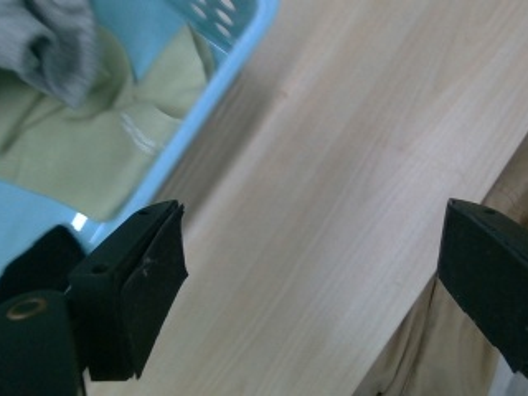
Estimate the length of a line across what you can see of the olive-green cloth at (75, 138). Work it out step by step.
Physical span ~ 9.0 cm
Endpoints: (52, 196), (115, 40)
Apparent span = sqrt((115 - 52)**2 + (196 - 40)**2) = 168 px
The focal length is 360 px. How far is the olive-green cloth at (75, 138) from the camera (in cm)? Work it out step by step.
Distance from the camera = focal length * physical span / apparent span = 360 * 9.0 / 168 = 19.3 cm
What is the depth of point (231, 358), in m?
0.224
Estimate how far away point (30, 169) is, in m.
0.189
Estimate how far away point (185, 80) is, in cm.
17.3
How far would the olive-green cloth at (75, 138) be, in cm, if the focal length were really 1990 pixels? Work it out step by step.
Distance from the camera = focal length * physical span / apparent span = 1990 * 9.0 / 168 = 106.6 cm
